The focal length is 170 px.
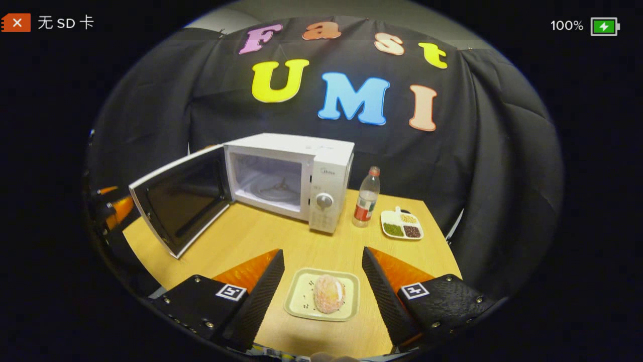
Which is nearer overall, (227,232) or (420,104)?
(227,232)

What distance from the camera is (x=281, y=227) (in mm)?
485

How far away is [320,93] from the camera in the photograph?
69.1 cm

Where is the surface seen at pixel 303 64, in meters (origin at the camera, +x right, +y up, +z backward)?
(-0.101, 0.715, -0.611)

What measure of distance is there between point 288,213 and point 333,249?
0.642 feet

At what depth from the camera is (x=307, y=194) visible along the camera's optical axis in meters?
0.454

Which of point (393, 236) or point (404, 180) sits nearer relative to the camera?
point (393, 236)

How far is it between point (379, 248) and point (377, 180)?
0.235 metres

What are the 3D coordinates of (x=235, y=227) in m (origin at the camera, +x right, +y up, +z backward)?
(-0.280, -0.156, -0.447)

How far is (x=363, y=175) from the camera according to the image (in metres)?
0.849

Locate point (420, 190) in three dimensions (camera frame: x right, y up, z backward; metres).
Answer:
(0.573, -0.041, -0.813)

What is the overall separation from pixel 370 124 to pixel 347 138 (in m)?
0.146

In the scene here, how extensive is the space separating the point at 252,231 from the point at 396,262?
450 millimetres

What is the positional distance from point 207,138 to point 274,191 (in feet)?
2.167

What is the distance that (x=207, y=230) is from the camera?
40.5 cm

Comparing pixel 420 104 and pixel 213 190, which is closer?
pixel 213 190

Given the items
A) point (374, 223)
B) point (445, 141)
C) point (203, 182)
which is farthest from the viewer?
point (445, 141)

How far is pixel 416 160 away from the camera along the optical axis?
0.756 meters

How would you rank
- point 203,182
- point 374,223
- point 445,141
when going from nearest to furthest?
1. point 203,182
2. point 374,223
3. point 445,141

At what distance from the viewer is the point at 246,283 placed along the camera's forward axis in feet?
0.257

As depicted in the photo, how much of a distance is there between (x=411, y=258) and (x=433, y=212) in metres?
0.634

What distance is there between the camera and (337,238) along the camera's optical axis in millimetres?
467

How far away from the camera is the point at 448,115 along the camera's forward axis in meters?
0.608
